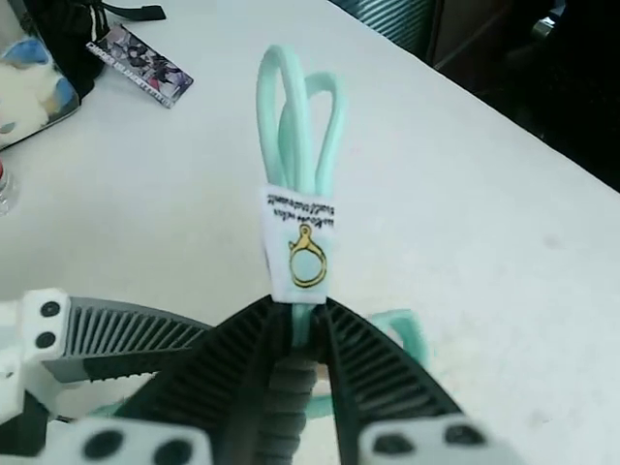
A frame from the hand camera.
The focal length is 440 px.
Q: what depth is the surface at (24, 278) at
Reply in plain English.
A: It's about 36.9cm away.
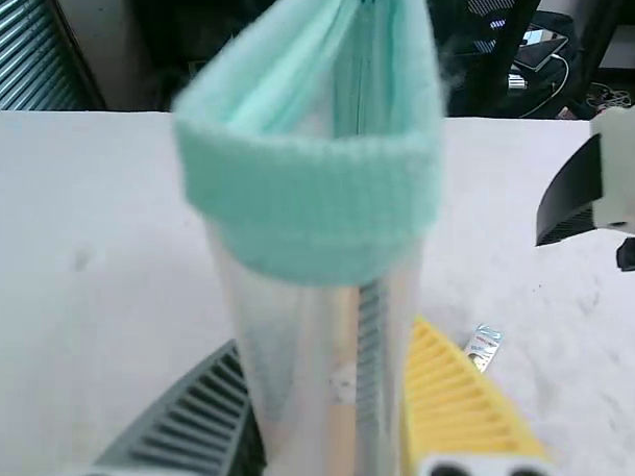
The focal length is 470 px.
Q: what depth is the surface at (268, 410) at
Reply in plain English.
A: It's about 12.2cm away.
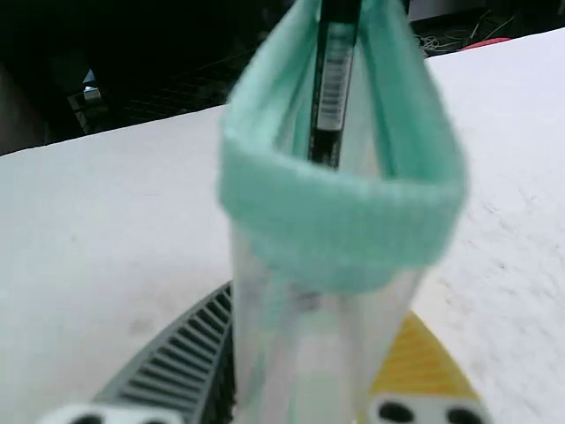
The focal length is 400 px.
Q: what depth is the surface at (416, 407) at
Reply in plain English.
A: It's about 8.0cm away.
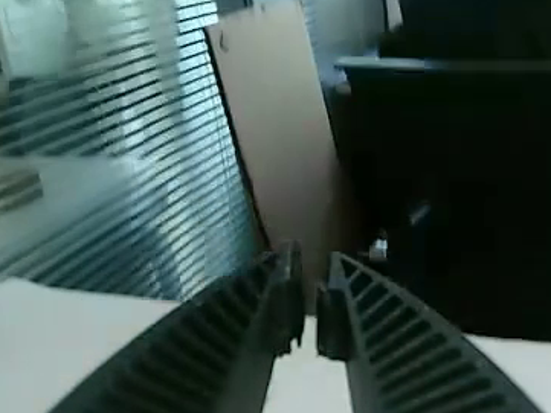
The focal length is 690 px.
Q: what depth is the surface at (501, 360) at
Reply in plain English.
A: It's about 58.3cm away.
